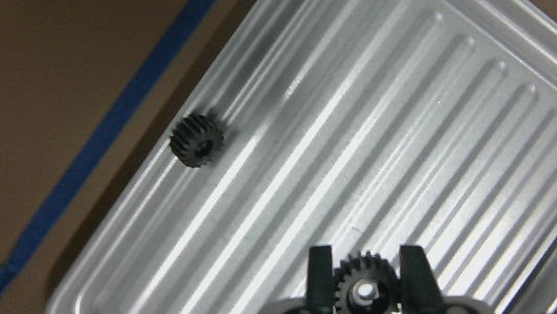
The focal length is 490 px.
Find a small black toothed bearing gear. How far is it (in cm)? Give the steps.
Pixel: (197, 137)
Opposite edges: (178, 158), (214, 121)
Apparent span = sqrt((214 - 178)^2 + (158 - 121)^2) = 52 px
Real span: about 2.2 cm
Depth = focal length * real span / apparent span = 490 * 2.2 / 52 = 20.7 cm
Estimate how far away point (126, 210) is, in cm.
23.2
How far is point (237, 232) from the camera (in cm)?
23.8
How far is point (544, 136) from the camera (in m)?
0.248
